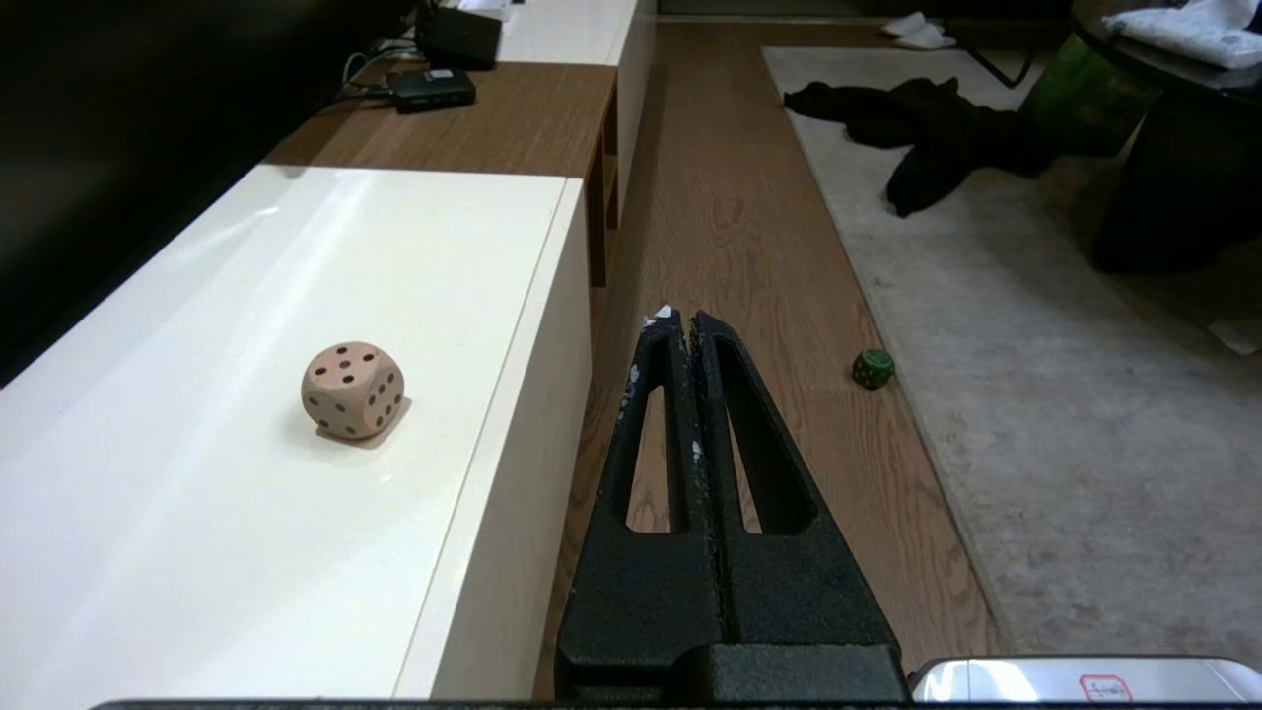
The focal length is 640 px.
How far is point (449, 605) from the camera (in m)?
0.336
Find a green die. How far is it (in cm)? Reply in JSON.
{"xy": [872, 368], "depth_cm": 100.3}
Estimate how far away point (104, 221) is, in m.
0.573
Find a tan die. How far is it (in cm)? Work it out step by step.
Pixel: (353, 390)
Opposite edges: (301, 391), (404, 391)
Apparent size = 404 - 301 = 103 px
Real size ≈ 6.2 cm
Distance = focal length * real size / apparent size = 640 * 6.2 / 103 = 38.5 cm
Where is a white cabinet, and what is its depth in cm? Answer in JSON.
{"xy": [196, 532], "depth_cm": 36.7}
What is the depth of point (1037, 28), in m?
2.354
